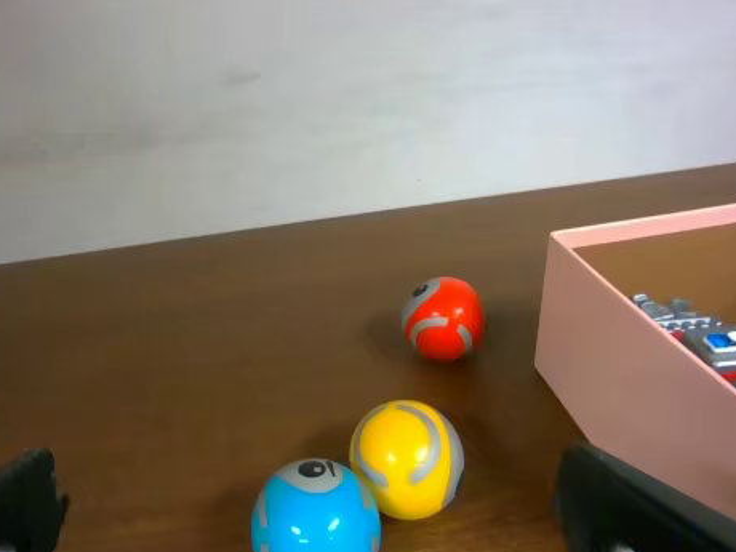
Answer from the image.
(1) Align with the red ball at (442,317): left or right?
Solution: Right, I think.
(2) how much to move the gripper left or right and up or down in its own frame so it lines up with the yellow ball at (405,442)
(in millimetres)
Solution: It's 44 millimetres to the right and 104 millimetres down in the gripper's frame.
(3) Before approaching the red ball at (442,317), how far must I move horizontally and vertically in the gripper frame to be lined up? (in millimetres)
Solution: The in-plane displacement from the gripper axis to the red ball at (442,317) amounts to 86 millimetres to the right and 99 millimetres down.
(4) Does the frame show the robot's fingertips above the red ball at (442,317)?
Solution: No.
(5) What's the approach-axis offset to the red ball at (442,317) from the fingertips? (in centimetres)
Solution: Around 23.5 centimetres forward.
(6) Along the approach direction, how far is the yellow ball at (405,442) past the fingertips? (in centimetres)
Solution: 12.1 centimetres or so.
